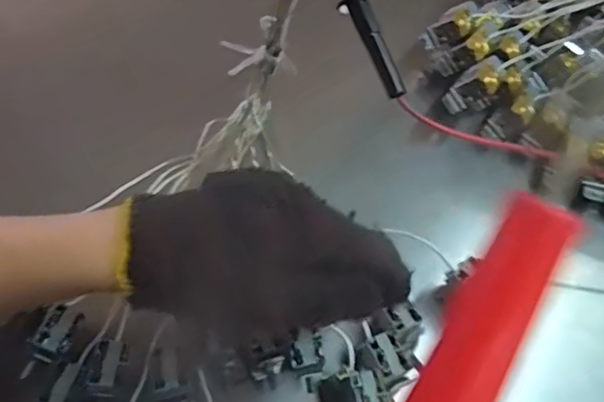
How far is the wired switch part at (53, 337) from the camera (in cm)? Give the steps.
Edges: (69, 306), (40, 361)
Actual span ~ 4.2 cm
Span in pixels = sqrt((69 - 40)**2 + (361 - 306)**2) = 62 px
Focal length ~ 540 px
Depth = focal length * actual span / span in pixels = 540 * 4.2 / 62 = 36.6 cm
